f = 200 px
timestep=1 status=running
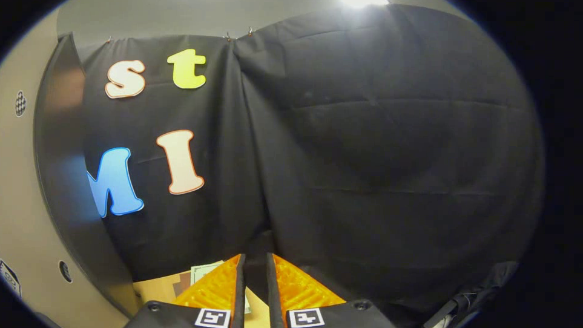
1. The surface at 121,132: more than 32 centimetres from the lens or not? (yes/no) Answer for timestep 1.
Yes
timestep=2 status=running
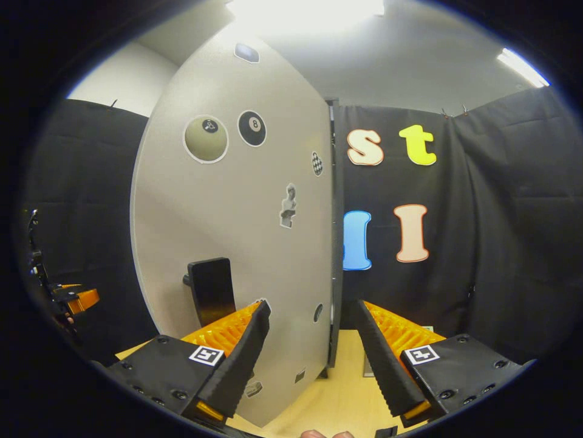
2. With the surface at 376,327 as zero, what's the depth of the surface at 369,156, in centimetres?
78.4
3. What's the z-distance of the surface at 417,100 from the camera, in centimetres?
86.0
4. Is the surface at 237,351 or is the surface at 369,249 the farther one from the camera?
surface at 369,249
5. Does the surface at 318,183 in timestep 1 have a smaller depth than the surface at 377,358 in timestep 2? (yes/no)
No
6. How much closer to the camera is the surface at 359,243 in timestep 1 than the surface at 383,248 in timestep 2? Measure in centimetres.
12.5
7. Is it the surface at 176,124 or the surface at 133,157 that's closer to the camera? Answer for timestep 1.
surface at 133,157
